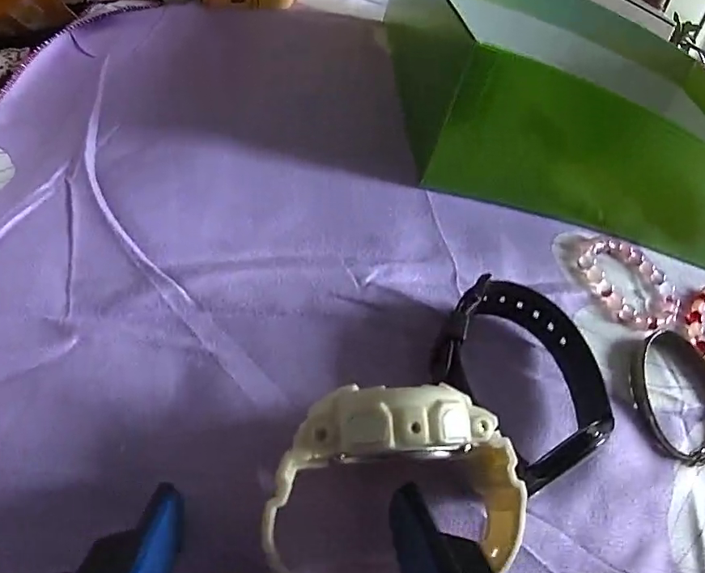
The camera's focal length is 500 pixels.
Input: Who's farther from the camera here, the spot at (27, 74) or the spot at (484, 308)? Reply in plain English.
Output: Looks like the spot at (27, 74).
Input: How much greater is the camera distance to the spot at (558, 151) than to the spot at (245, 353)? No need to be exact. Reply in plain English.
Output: Around 5 cm, I think.
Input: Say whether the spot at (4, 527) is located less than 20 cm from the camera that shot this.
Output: yes
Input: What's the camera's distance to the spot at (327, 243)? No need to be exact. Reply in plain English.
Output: Roughly 18 cm.
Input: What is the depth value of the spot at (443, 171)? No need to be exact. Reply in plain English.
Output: Somewhere near 21 cm.
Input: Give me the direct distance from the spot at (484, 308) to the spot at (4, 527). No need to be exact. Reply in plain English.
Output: 17 cm
